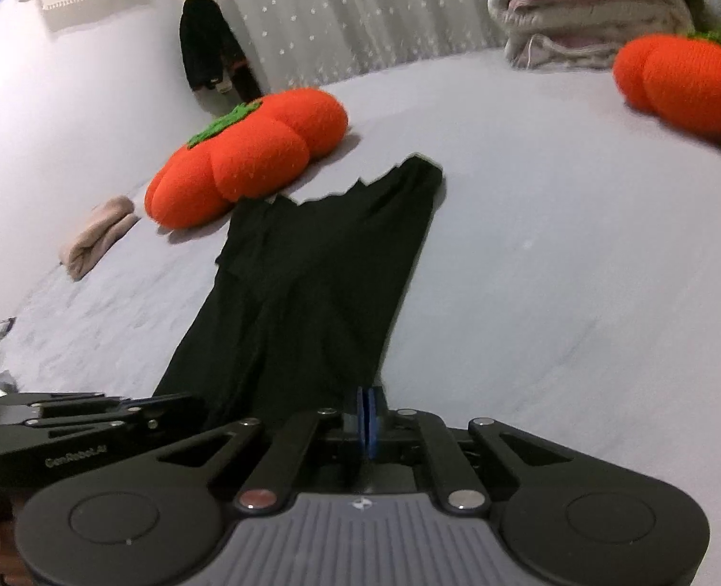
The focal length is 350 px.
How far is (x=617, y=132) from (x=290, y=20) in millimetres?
2408

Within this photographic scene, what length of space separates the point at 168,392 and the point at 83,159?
199.1 centimetres

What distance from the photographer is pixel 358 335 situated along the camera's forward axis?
0.698ft

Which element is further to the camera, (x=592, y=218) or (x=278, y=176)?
(x=278, y=176)

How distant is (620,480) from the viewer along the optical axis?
0.157 ft

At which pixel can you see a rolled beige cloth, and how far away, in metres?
(98,238), 0.650 metres

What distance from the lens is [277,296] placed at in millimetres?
256

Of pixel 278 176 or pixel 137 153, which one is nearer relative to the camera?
pixel 278 176

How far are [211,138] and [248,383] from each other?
0.435 m

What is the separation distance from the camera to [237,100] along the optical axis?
232.6 cm

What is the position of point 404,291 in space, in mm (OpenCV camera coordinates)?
(29, -1, 236)

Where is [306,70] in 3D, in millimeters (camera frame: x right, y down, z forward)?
(-371, -1563, 2118)

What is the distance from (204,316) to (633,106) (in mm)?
617

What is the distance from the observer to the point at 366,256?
0.861 feet

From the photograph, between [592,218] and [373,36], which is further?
[373,36]

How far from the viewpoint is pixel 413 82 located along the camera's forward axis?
31.18 inches

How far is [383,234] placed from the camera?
0.905ft

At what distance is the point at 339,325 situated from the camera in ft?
0.723
